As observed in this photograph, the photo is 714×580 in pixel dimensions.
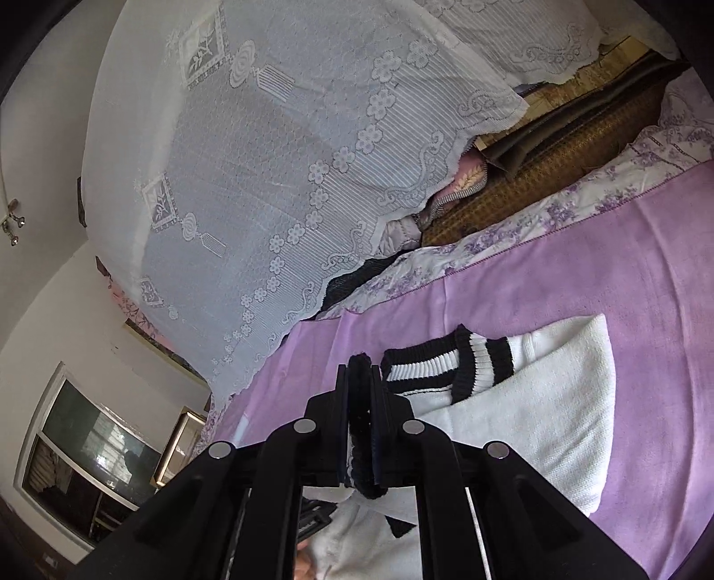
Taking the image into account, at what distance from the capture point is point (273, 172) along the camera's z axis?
48.0 centimetres

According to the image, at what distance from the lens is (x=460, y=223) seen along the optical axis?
41.8 centimetres

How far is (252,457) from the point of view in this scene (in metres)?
0.07

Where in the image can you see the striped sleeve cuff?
(362, 445)

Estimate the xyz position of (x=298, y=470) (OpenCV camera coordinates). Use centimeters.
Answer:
(-1.6, 4.4, 6.2)

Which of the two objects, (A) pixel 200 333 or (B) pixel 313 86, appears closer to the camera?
(B) pixel 313 86

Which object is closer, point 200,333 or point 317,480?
point 317,480

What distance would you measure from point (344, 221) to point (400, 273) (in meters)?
0.16

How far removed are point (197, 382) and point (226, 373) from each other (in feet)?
3.12

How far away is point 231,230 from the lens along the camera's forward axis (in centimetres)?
60.5

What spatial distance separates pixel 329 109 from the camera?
34.8 centimetres

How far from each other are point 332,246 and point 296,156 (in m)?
0.21

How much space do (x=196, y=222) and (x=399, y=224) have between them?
514 millimetres

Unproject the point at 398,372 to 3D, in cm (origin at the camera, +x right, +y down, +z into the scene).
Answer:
(5.2, 9.0, 35.2)

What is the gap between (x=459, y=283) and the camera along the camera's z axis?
323 mm

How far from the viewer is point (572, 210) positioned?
0.22 meters

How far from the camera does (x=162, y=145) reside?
0.47 m

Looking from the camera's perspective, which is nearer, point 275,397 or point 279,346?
point 275,397
